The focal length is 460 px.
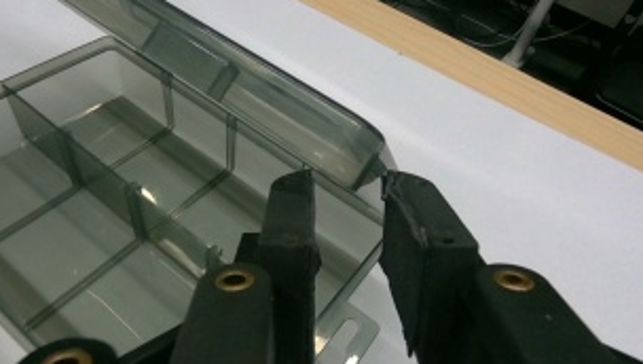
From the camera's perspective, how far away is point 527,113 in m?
0.384

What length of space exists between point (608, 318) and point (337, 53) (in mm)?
246

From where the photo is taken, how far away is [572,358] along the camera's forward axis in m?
0.056

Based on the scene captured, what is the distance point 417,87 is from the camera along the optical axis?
0.342 m

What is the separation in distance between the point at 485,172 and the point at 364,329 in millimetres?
160

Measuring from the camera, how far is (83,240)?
0.217m

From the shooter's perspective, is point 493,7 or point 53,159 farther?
point 493,7

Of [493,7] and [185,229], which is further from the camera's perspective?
[493,7]

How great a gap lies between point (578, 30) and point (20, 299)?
1.799 meters

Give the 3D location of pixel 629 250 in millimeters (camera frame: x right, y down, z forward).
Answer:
(179, 40, 270)

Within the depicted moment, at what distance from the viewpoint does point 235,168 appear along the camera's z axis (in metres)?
0.257

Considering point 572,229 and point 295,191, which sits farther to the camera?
point 572,229

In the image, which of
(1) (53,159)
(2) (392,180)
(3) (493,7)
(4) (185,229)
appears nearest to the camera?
(2) (392,180)

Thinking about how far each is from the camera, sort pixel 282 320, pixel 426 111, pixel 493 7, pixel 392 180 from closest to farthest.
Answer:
pixel 282 320
pixel 392 180
pixel 426 111
pixel 493 7

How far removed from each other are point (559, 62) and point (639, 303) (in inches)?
61.83

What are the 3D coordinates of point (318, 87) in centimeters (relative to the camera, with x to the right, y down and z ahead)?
(-0.2, -6.6, 32.5)

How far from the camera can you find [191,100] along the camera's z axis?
0.814 feet

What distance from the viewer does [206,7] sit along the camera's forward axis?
0.372 m

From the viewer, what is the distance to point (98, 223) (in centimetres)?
22.4

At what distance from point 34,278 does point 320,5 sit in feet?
1.143

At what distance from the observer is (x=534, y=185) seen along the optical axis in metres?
0.293

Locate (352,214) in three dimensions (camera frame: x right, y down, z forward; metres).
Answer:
(0.014, 0.016, 0.221)

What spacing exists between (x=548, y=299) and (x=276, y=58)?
302 millimetres
